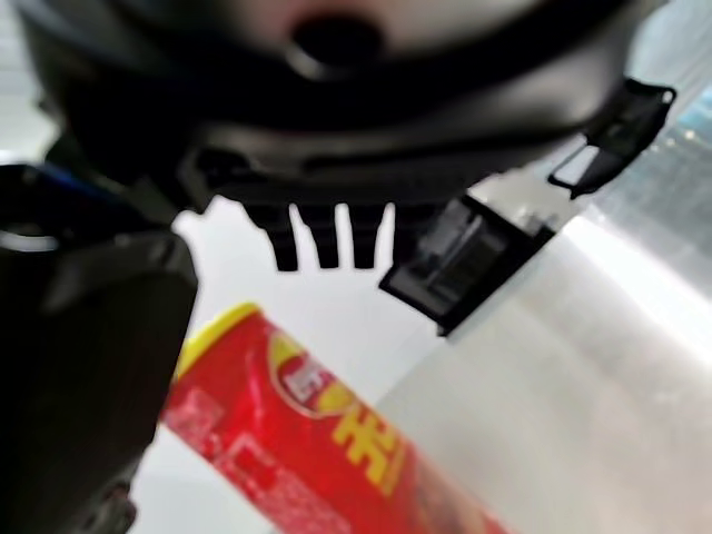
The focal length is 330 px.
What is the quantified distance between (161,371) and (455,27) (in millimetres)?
83

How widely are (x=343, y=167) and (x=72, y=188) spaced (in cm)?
4.9

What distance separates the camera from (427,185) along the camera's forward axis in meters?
0.07

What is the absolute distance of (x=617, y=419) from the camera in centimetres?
21.6

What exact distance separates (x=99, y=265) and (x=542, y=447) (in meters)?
0.31

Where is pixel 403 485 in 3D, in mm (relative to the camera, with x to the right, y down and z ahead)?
(21, 90, 145)

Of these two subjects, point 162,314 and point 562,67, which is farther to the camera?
point 162,314

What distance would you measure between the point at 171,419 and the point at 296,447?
0.195 ft

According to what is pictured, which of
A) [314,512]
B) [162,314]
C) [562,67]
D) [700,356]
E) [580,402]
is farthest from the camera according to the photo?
[580,402]

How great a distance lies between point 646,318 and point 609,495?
0.13 metres

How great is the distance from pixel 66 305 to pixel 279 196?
4.6 centimetres

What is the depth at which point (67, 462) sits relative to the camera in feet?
0.21

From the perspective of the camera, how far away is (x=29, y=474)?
0.197 feet

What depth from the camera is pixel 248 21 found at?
42 millimetres

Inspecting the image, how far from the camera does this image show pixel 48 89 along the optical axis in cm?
5.0

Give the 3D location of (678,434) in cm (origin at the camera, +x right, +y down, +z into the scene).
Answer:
(17.0, 8.2, 17.3)

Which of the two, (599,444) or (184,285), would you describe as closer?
(184,285)

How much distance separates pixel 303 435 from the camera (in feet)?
0.47

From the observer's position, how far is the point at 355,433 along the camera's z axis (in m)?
0.15

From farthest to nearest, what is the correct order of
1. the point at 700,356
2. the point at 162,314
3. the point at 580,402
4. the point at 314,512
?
1. the point at 580,402
2. the point at 700,356
3. the point at 314,512
4. the point at 162,314

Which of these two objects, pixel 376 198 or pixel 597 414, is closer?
pixel 376 198

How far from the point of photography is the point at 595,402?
0.802 ft

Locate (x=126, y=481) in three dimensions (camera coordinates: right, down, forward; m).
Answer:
(-0.055, 0.049, 0.080)
